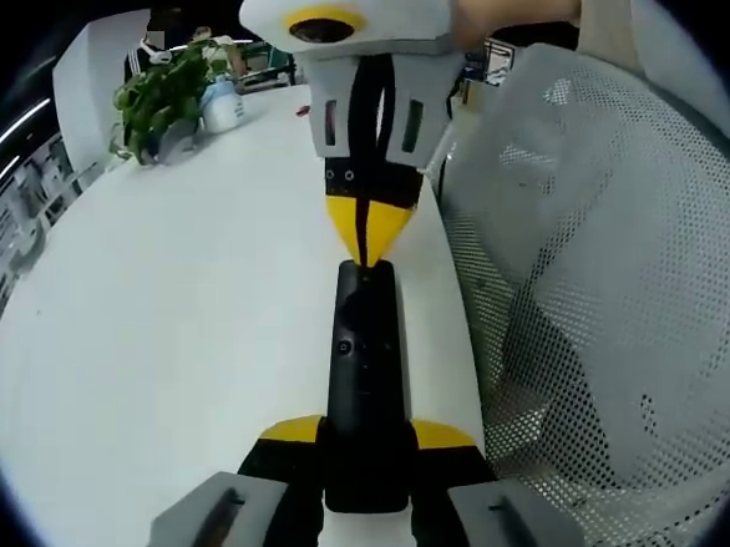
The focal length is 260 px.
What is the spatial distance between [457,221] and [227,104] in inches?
23.30

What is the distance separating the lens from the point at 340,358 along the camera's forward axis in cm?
12.9

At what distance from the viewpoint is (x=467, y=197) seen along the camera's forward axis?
22.5cm

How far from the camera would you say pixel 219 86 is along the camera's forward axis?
16.93 inches

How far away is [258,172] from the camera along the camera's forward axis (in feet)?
1.035

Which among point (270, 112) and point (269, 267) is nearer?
point (269, 267)

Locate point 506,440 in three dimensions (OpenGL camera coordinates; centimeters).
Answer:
(7.9, -9.1, -10.9)

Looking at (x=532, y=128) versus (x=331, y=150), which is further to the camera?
(x=532, y=128)

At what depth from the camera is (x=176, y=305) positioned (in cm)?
16.8

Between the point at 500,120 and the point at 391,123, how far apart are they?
156mm

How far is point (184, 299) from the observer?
6.79 inches

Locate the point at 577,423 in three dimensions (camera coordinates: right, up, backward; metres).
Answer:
(0.109, -0.074, -0.085)

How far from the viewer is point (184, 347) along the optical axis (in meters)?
0.145

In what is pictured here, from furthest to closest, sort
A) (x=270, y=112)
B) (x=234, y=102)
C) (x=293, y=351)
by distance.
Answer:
(x=270, y=112) → (x=234, y=102) → (x=293, y=351)

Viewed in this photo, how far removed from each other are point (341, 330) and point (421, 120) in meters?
0.114

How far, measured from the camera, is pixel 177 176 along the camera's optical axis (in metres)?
0.352

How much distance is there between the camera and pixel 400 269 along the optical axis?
19.1cm

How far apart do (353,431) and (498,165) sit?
8.94 inches

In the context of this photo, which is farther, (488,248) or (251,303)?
(488,248)

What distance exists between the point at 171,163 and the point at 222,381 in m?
0.525

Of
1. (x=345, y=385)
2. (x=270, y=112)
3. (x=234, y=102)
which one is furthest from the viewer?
(x=270, y=112)

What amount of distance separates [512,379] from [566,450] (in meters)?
0.059

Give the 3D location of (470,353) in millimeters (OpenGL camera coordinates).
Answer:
(63, -47, -144)
